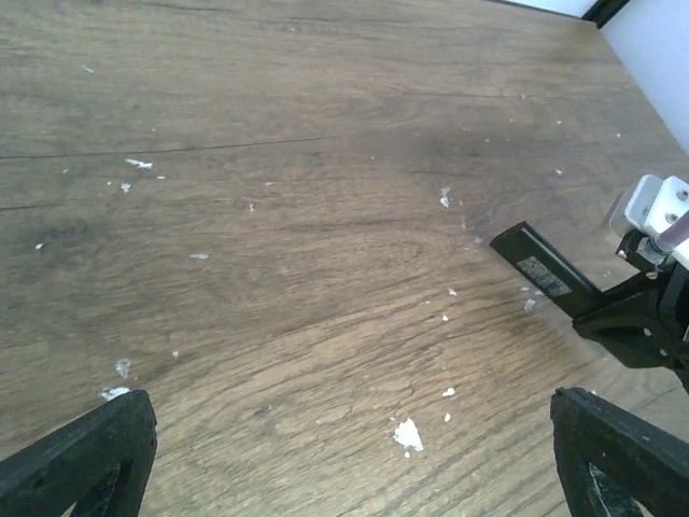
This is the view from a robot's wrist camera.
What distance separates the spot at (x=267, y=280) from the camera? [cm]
Somewhere near 26.1 cm.
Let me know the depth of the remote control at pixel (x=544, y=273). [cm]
About 32.2 cm from the camera.
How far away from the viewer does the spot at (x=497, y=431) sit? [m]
I'd estimate 0.283 m.
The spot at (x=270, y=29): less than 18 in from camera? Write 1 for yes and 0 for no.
1
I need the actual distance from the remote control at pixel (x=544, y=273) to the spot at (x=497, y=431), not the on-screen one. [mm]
My estimate is 123 mm.
